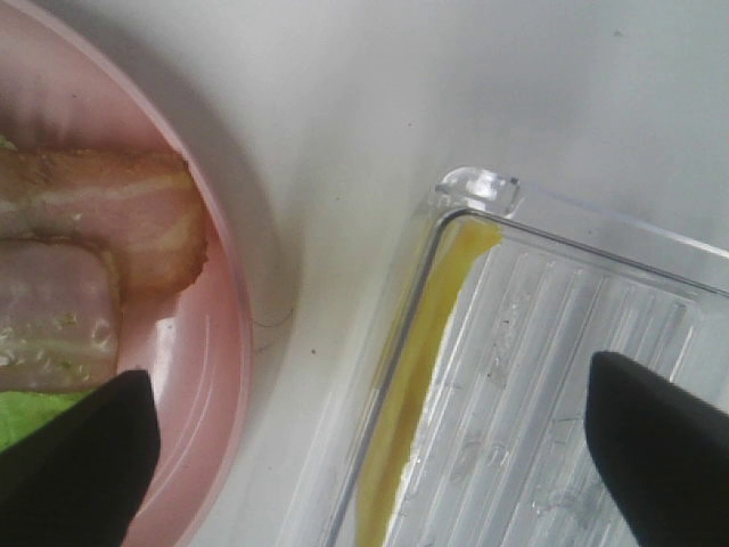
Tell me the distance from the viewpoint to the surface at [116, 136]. approximately 17.1 cm
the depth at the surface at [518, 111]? approximately 19.7 cm
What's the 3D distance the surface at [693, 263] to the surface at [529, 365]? approximately 7.2 cm
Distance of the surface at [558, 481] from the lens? approximately 22.5 cm
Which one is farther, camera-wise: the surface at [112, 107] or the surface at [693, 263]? the surface at [693, 263]
